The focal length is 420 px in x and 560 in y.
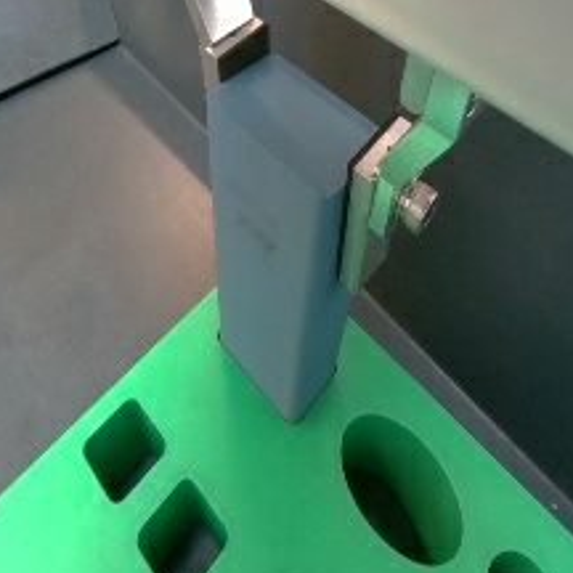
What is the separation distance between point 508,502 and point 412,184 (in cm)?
12.6

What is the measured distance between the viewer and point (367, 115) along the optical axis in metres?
0.261

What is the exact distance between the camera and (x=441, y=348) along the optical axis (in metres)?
0.261

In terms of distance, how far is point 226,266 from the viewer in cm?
16.5

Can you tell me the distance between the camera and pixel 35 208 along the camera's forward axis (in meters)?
0.307

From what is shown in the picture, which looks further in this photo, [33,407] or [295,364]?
[33,407]

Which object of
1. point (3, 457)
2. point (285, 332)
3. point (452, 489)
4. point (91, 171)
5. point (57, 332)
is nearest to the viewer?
point (285, 332)

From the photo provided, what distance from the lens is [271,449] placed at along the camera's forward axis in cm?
18.0

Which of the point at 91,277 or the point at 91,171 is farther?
the point at 91,171

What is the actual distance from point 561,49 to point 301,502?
14.7 centimetres

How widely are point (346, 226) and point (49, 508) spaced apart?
0.143m

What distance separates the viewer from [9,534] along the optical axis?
0.512ft

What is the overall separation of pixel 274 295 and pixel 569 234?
0.500 feet

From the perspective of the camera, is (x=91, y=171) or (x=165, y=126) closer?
(x=91, y=171)

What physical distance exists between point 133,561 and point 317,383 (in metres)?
0.090

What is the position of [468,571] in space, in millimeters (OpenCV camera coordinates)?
(71, 84, 162)

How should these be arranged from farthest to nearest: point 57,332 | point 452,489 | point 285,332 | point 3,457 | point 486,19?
point 57,332 → point 3,457 → point 452,489 → point 285,332 → point 486,19

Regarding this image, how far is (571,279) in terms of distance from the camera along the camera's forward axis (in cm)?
20.6

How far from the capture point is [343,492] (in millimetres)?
174

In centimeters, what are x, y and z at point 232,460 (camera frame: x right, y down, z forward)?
(-2.3, 5.6, 17.7)

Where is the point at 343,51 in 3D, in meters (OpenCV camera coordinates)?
(0.035, -0.109, 0.258)

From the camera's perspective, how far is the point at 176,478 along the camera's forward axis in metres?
0.171
